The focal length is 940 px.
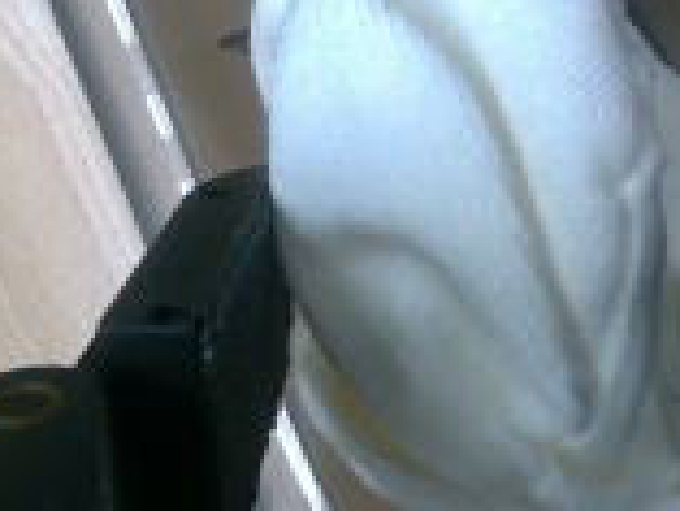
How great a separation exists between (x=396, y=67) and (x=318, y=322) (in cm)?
2.6

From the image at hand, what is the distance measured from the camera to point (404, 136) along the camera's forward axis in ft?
0.279

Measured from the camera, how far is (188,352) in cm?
7.1

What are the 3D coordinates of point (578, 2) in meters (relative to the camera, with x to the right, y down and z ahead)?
(0.021, -0.023, 0.082)

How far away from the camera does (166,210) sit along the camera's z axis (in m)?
0.106

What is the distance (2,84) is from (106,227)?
3.7 cm

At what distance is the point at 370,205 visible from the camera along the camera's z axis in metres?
0.088

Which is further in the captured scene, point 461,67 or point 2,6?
point 2,6

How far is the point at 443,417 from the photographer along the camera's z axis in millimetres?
89

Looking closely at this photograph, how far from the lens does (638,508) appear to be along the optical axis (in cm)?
10.6

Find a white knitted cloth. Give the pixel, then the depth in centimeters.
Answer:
(465, 28), 8.4 centimeters

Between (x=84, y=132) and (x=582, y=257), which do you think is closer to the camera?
(x=582, y=257)

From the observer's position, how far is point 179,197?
0.103 metres

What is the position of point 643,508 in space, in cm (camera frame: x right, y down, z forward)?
(3.4, 2.9, 10.6)

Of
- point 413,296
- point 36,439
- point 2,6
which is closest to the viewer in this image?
point 36,439

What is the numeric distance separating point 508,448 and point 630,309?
0.017m

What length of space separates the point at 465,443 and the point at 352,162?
2.8 centimetres

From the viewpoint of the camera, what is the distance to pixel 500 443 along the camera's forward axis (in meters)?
0.088
